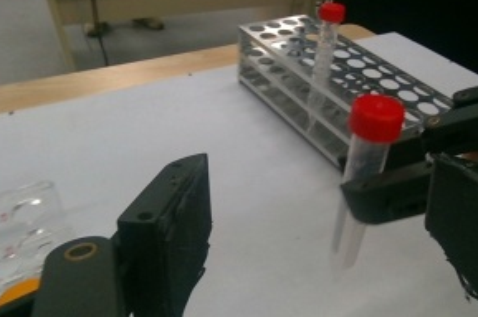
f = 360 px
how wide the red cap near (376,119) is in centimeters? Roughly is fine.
Somewhere near 2 cm.

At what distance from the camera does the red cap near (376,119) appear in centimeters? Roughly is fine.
14 cm or so.

